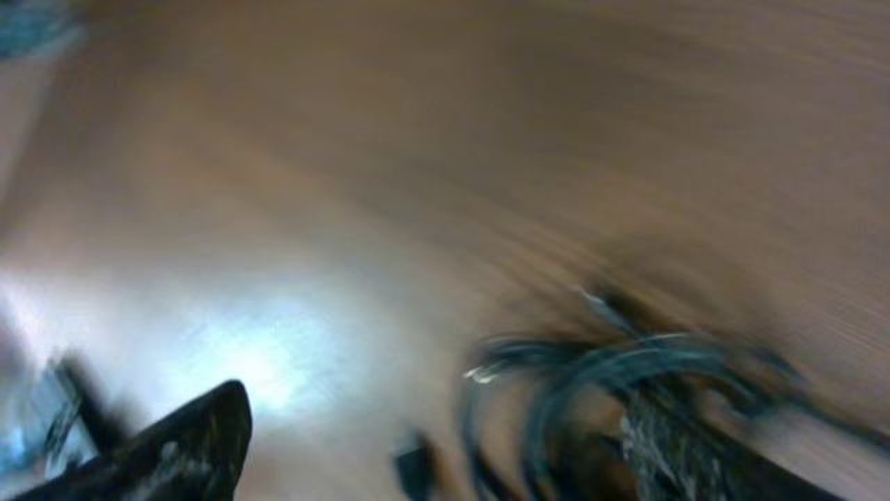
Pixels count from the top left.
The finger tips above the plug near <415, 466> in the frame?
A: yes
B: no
A: yes
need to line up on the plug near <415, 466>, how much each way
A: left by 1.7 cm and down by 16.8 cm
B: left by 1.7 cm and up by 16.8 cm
A: left by 1.7 cm and down by 16.8 cm
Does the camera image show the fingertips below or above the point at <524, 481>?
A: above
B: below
A: above
